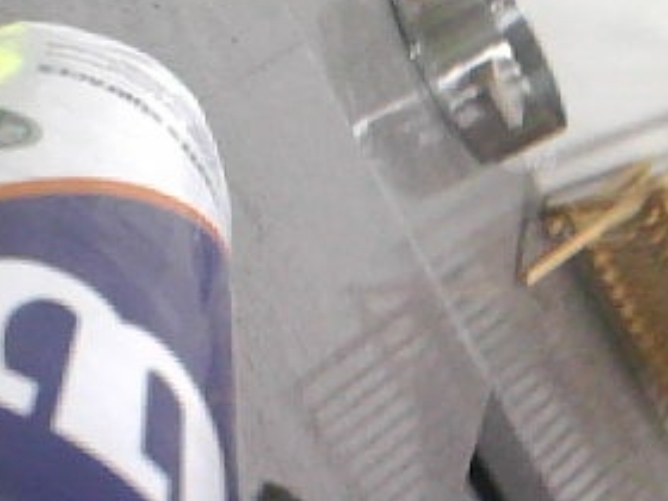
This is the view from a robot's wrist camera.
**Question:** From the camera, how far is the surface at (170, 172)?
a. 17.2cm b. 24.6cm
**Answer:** a.

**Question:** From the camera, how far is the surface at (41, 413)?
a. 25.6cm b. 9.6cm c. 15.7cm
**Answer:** b.

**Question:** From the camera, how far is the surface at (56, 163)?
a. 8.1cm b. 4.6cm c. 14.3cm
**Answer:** c.

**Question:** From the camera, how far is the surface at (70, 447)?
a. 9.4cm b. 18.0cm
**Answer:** a.

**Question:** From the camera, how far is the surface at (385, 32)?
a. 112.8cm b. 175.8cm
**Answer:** a.

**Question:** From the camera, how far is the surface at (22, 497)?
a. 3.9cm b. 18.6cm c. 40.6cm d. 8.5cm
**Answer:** d.

